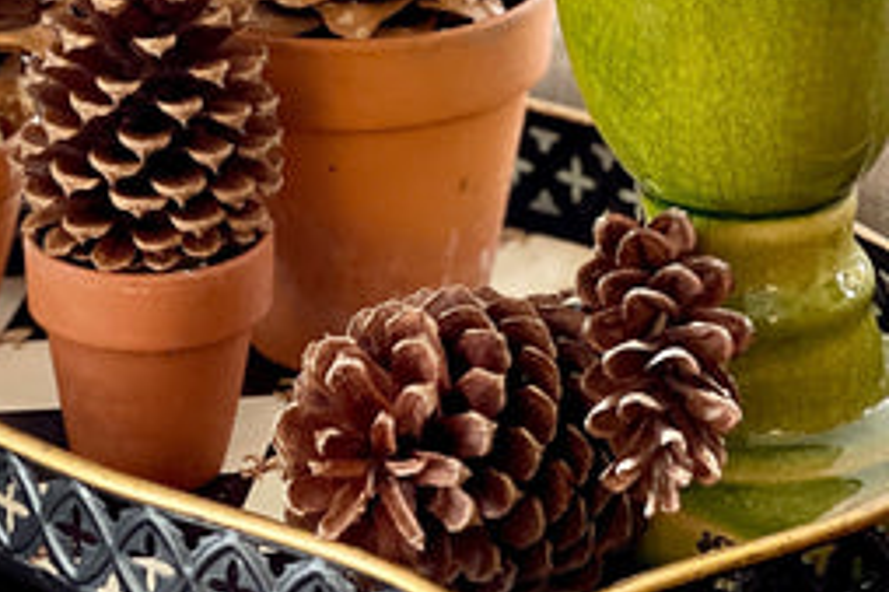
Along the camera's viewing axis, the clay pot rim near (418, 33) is 96.0cm out.
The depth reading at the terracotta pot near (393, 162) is 96.8cm.
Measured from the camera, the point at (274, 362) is 99.5cm away.
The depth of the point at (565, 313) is 86.6cm.
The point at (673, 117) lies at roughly 85.8cm from the camera.
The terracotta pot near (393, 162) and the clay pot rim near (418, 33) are 3.4cm apart.
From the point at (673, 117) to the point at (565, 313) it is 5.0cm.
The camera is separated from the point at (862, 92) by 85.7cm.
